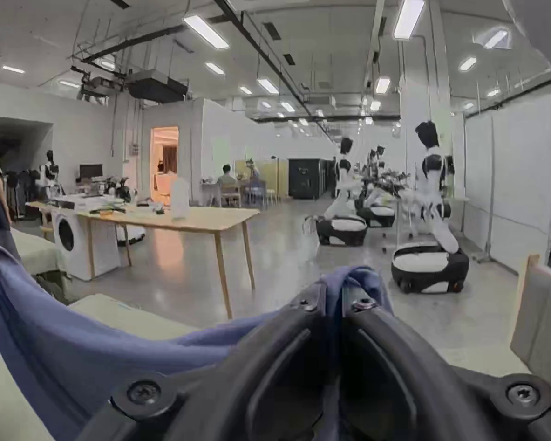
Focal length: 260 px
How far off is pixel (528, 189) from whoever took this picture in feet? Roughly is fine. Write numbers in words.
Five feet
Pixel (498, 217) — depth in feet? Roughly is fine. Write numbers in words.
Seven feet
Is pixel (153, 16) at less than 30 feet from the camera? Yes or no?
Yes
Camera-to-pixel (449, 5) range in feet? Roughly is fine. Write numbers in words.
Twelve feet
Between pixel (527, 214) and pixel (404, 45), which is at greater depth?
Pixel (404, 45)
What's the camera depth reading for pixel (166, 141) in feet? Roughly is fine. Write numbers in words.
Twenty-four feet
